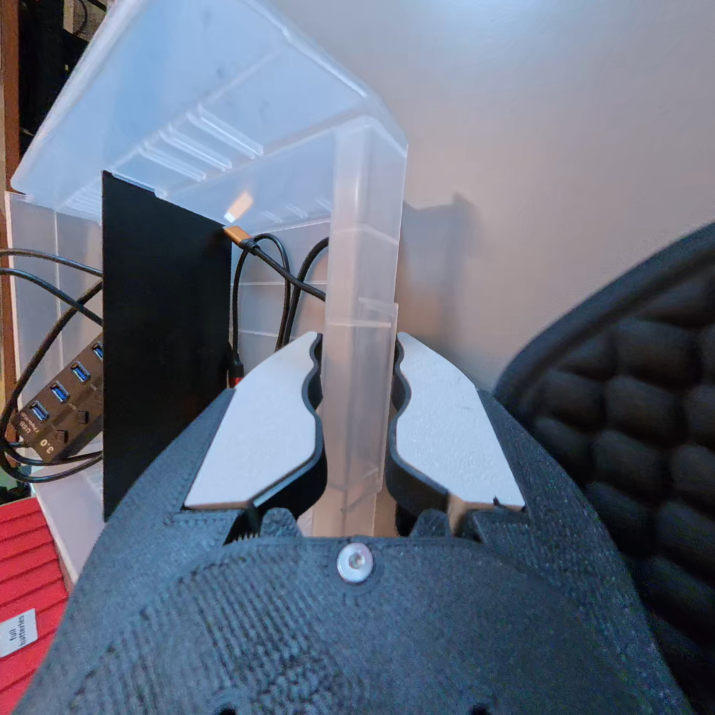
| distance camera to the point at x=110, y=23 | 8.6cm |
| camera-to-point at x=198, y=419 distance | 8.2cm |
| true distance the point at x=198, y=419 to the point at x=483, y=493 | 7.4cm |
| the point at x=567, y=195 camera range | 10.6cm |
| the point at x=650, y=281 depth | 8.3cm |
